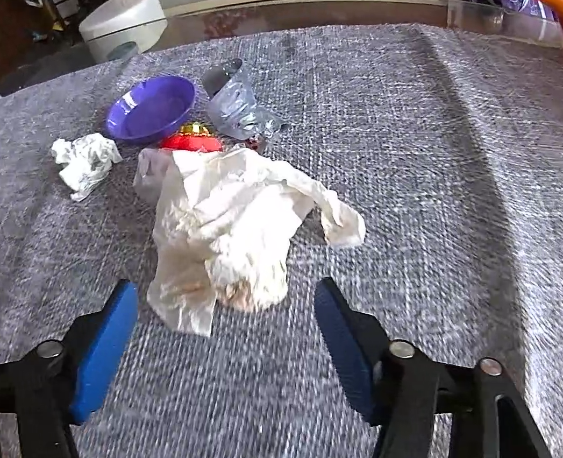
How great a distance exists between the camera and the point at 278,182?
0.156 meters

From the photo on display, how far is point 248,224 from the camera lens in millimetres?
152

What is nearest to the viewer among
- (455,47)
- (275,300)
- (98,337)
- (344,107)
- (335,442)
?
(98,337)

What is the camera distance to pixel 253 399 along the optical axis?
0.134 m

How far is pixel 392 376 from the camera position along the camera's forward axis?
0.073 metres

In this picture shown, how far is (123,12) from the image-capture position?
88.0 cm

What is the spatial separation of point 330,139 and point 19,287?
233mm

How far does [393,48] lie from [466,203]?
0.565 ft

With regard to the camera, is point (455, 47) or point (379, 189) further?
point (455, 47)

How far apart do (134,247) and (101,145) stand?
0.085 meters

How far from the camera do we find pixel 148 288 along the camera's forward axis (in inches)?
6.58

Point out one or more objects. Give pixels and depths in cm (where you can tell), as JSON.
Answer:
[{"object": "squashed clear cup", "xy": [235, 101]}, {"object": "large crumpled tissue", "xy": [235, 236], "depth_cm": 14.8}]

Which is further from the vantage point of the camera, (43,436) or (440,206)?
(440,206)

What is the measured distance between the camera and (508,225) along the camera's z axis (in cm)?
15.6

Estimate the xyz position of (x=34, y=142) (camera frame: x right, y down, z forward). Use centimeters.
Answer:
(-25.0, -8.6, 26.1)

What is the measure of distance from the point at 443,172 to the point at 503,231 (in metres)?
0.052

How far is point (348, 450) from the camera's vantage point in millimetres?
117

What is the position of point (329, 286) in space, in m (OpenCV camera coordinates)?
(0.016, 0.018, 0.107)
